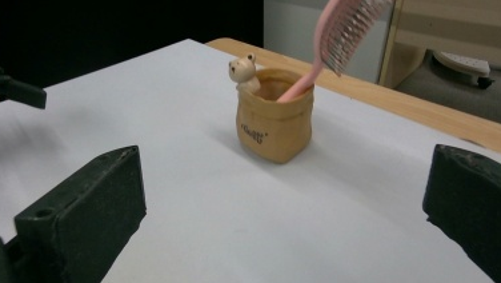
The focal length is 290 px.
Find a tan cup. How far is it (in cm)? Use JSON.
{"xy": [273, 123], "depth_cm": 27.7}
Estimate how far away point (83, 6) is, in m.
1.109
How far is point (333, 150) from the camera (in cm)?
32.3
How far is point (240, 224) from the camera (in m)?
0.252
